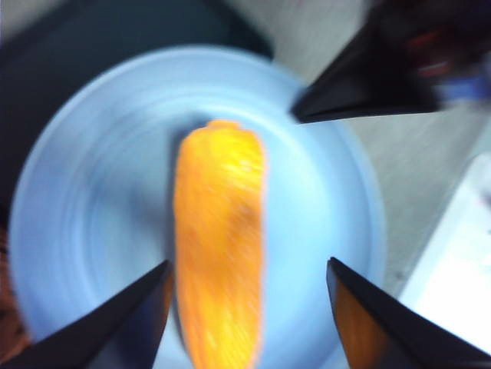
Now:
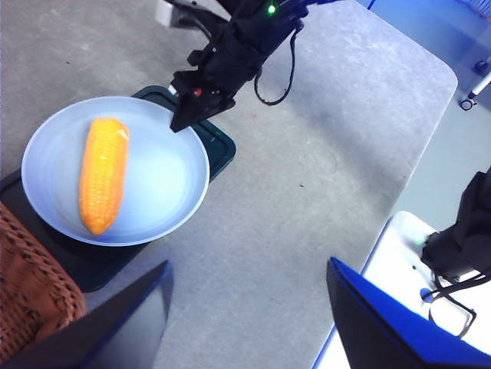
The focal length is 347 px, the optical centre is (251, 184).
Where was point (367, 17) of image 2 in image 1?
out of view
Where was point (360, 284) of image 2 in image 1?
on the gripper
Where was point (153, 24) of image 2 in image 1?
out of view
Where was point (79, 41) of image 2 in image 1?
out of view
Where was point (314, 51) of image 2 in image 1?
out of view
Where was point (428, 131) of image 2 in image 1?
out of view
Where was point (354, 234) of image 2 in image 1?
[424, 184]
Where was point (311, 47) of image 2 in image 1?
out of view
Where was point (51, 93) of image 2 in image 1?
out of view
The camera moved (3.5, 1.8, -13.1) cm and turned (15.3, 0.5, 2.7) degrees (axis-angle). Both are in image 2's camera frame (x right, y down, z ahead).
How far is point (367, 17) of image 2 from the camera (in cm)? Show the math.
Match in image 1: out of view, so can't triangulate
Depth: about 79.6 cm
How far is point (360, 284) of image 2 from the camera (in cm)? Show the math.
Match in image 1: it moves with the camera, so can't triangulate
Depth: about 9.9 cm
